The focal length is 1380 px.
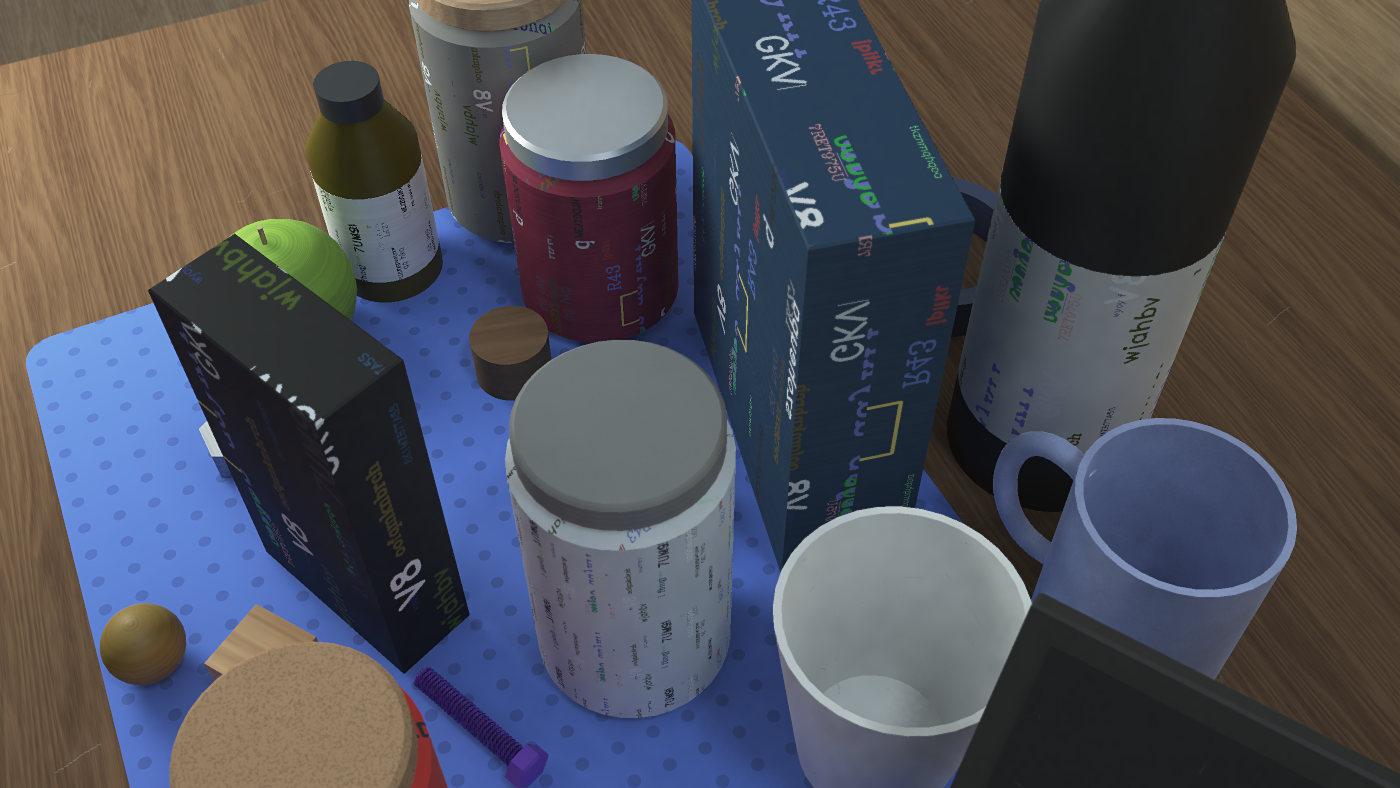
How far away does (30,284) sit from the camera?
0.72 metres

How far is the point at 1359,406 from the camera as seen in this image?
2.204 ft

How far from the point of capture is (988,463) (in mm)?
627

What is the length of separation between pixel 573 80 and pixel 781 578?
26.8cm

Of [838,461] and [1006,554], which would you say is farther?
[1006,554]

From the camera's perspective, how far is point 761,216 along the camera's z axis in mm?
512

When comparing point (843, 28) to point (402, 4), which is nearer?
point (843, 28)

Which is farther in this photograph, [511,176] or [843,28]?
[511,176]

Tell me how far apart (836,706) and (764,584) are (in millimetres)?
152

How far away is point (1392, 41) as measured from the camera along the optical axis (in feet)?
2.54

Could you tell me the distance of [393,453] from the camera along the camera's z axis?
1.610 feet

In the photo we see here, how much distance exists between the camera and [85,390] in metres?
0.68

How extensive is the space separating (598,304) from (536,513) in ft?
0.70

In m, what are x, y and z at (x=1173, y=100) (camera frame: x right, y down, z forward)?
(0.155, -0.096, 0.452)

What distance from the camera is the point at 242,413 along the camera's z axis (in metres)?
0.50

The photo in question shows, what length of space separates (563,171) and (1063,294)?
0.22 meters

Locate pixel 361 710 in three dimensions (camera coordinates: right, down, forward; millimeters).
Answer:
(-103, 96, 421)

